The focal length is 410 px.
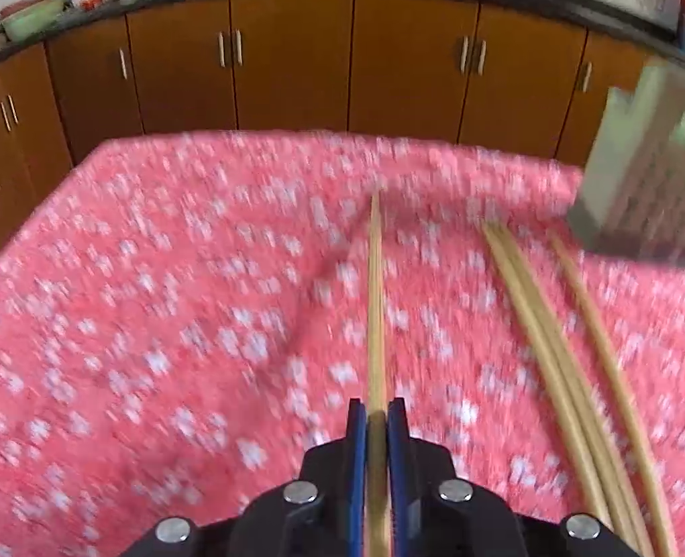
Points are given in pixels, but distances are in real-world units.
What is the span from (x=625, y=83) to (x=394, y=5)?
0.84m

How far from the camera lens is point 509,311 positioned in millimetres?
212

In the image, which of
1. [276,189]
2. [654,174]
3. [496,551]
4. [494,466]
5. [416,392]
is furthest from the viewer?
[276,189]

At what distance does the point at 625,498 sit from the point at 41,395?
28.0 centimetres

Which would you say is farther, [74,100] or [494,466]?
[74,100]

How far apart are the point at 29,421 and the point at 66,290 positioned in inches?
3.61

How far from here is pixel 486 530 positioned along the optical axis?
6.1 centimetres

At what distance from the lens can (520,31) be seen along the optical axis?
1.04 meters

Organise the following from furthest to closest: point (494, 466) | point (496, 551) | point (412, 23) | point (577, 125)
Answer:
point (577, 125), point (412, 23), point (494, 466), point (496, 551)

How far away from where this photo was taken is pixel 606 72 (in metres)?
1.07

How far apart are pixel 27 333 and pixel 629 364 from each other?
34.7 centimetres

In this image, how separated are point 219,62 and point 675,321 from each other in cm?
136.5

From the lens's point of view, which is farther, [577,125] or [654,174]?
[577,125]

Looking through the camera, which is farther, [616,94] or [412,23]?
[412,23]

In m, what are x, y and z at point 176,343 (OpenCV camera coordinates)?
(-0.083, 0.031, 0.192)

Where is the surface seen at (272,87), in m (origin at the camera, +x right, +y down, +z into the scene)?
(-0.236, -0.627, 1.241)

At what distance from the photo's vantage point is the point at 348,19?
107.2 cm

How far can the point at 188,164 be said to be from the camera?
1.067 ft

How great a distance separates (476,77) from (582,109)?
408mm

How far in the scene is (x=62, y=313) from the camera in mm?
204

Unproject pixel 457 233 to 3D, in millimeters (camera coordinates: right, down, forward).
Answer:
(74, -30, 260)

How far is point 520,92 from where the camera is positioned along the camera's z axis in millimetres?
1183

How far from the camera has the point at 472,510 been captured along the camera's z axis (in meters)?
0.07
